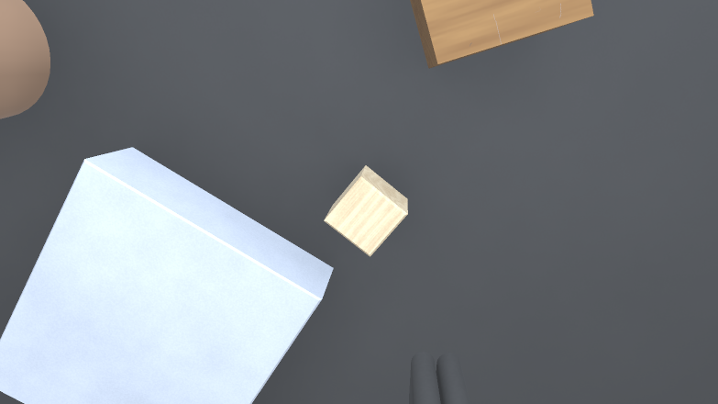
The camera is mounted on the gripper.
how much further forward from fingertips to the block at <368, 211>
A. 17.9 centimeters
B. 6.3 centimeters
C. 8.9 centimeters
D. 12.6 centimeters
B
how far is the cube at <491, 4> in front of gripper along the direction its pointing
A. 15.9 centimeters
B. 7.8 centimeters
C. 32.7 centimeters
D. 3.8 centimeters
D
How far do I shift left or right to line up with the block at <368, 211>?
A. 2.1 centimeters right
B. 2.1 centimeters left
B
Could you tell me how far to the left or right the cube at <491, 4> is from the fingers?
1.8 centimeters right
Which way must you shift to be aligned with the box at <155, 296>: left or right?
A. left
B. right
A
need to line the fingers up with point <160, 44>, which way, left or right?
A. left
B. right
A
